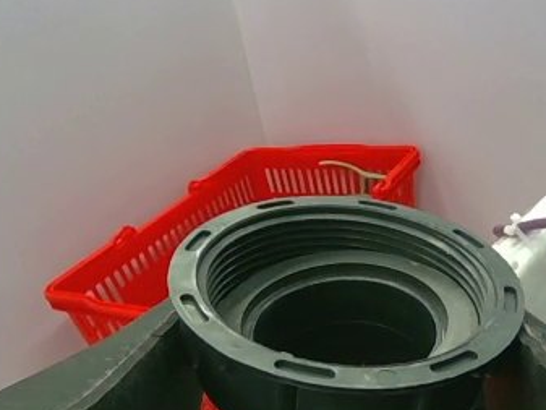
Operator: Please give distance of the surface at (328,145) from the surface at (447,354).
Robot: 934 millimeters
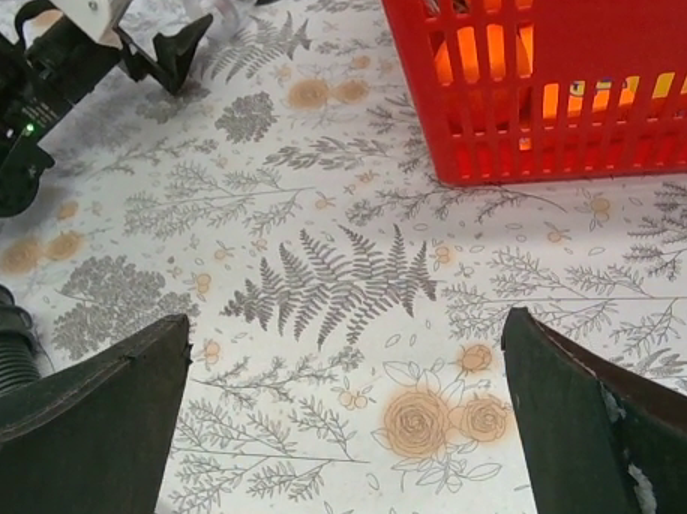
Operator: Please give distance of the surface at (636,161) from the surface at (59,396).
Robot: 408 millimeters
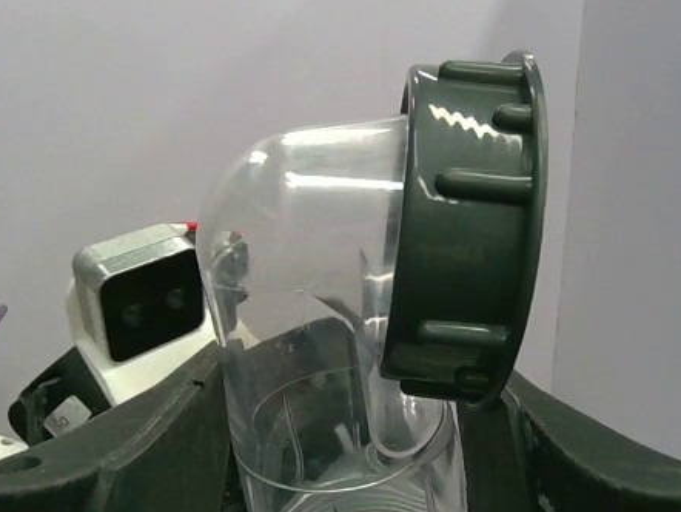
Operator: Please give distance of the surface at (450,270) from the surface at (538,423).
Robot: 27 millimeters
